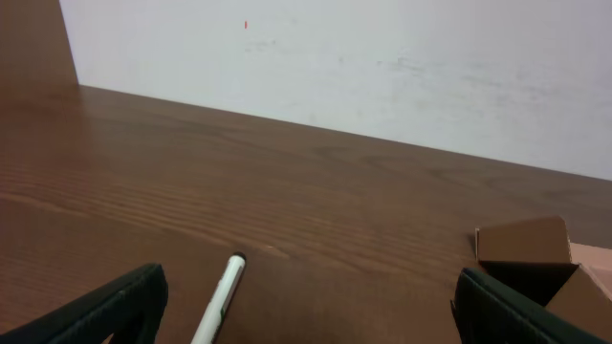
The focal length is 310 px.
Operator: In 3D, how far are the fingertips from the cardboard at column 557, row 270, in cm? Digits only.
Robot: 27.8
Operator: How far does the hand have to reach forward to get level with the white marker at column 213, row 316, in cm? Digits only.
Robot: 10.0
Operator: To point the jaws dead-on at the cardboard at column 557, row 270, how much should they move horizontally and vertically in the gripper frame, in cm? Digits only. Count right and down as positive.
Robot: 21.5, 11.9
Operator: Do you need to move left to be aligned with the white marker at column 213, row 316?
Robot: yes
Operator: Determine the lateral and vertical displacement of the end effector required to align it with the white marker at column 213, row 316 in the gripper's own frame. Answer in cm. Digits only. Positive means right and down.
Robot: -7.5, 14.0
